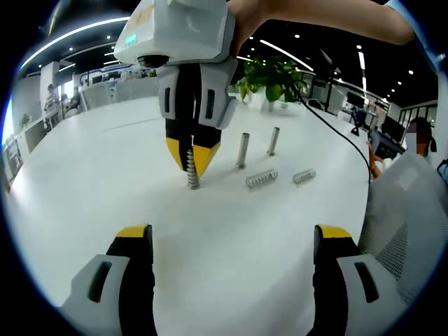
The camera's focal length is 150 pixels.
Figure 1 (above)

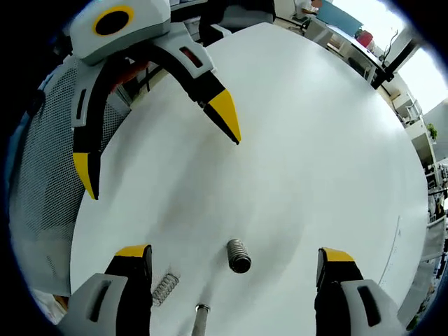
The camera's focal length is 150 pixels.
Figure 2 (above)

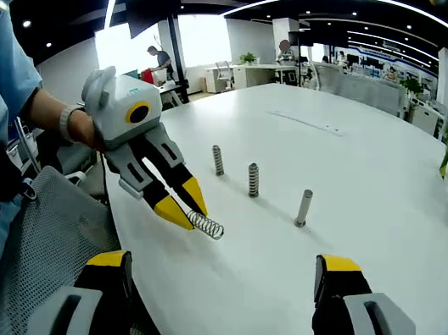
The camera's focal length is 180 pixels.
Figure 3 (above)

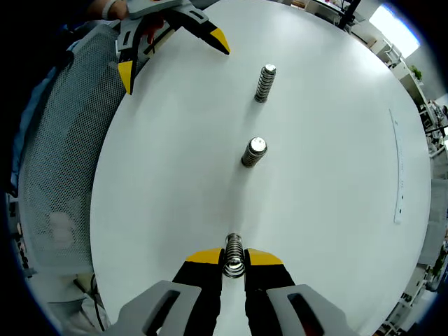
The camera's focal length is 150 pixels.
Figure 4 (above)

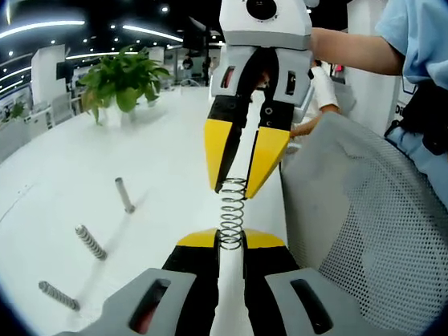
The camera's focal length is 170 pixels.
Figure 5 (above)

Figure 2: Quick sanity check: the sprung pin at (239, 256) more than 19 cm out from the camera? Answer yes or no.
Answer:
No.
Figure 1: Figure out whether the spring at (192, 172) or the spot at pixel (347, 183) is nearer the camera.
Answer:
That's the spring at (192, 172).
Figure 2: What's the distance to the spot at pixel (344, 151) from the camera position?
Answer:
Looks like 18.3 cm.
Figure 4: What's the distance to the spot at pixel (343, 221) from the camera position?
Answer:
It's 16.1 cm away.
